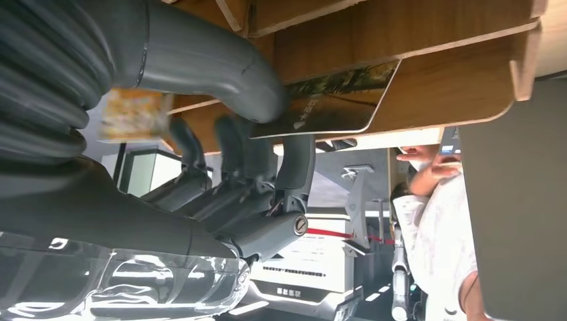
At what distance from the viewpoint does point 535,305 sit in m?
0.220

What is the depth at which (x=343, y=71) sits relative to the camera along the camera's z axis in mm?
140

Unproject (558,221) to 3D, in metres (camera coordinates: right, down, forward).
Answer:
(0.233, 0.049, 0.241)

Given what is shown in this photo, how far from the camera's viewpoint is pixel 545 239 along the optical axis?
238 mm

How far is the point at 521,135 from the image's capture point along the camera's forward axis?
288 mm

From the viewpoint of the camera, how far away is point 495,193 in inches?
10.62

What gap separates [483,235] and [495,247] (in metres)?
0.012

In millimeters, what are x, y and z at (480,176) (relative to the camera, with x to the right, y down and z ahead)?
(195, 12, 282)

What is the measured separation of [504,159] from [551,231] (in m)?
0.075

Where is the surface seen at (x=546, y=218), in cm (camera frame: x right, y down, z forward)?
(22.7, 4.7, 24.5)

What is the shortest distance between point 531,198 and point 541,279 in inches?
2.76

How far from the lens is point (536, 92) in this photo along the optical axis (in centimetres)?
30.6

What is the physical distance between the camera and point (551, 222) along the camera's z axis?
0.797ft

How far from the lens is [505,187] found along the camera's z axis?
0.269 m

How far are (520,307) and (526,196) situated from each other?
0.097 m

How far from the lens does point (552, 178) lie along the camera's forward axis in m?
0.259
